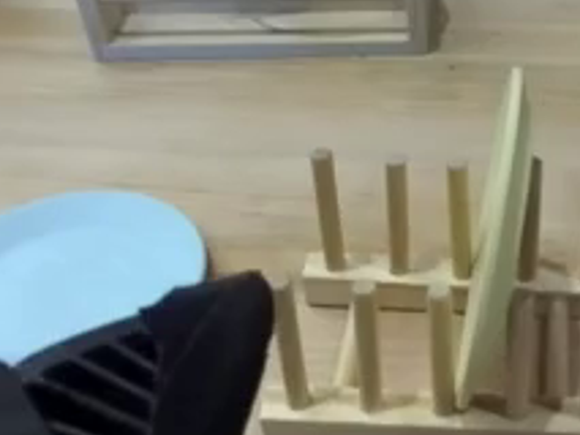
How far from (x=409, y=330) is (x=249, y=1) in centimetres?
25.3

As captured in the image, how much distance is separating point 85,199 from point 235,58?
0.14 m

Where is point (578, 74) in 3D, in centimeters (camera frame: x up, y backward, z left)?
(7.7, -51.4, -15.3)

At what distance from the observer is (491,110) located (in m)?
0.50

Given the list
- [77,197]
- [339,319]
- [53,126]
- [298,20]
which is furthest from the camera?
[298,20]

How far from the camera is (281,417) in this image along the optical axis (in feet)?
1.14

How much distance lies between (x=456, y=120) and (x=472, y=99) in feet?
0.07

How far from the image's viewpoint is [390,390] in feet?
1.20

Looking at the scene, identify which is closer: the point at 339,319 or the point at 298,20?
the point at 339,319

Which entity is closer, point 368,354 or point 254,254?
point 368,354

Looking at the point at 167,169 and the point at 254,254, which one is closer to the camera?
the point at 254,254

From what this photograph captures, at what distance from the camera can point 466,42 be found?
0.55 m

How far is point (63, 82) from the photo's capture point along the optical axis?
1.851 feet

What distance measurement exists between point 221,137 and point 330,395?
0.19 m

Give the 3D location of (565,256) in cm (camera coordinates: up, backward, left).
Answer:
(-1.7, -40.9, -11.6)

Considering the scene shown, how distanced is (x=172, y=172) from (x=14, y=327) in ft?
0.37

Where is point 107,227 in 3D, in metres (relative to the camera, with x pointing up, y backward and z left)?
(-0.004, -0.453, 0.076)

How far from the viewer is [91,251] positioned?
44.4cm

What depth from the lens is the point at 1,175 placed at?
50.6cm

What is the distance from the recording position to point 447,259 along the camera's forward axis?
0.42 m

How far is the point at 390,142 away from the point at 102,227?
13.8 centimetres

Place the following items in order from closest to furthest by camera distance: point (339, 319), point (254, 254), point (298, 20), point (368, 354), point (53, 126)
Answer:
point (368, 354) → point (339, 319) → point (254, 254) → point (53, 126) → point (298, 20)

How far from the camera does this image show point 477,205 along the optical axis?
44.1 cm
